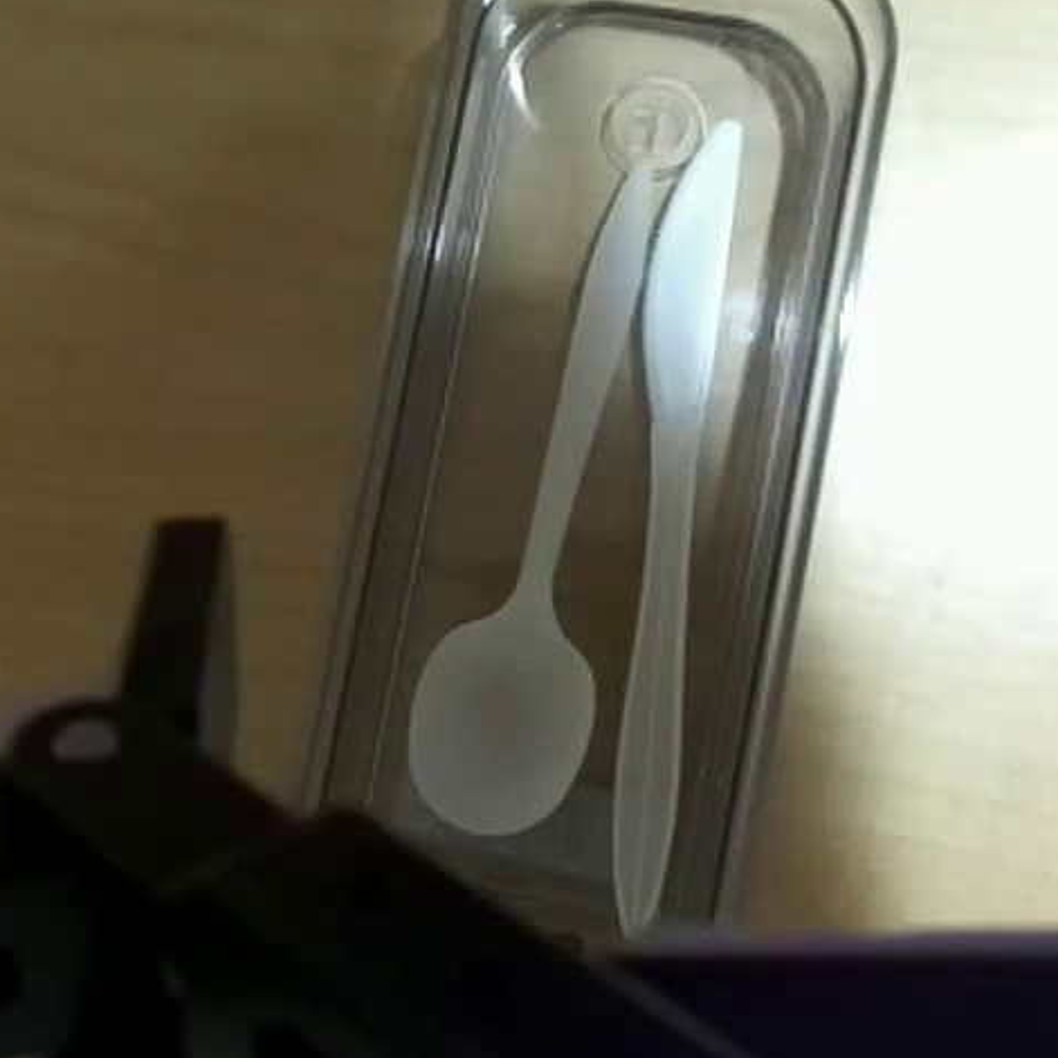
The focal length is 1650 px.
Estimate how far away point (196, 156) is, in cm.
36.8
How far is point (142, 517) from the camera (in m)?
0.361
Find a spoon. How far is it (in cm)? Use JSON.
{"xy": [499, 719], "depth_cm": 33.7}
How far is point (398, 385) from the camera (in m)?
0.355
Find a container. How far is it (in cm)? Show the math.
Pixel: (488, 468)
Opposite edges: (385, 369), (827, 448)
Apparent size = √((827 − 385)² + (448 − 369)²) = 449 px
Actual size ≈ 9.4 cm
Distance from the camera = focal length × actual size ÷ apparent size = 1650 × 9.4 ÷ 449 = 34.5 cm
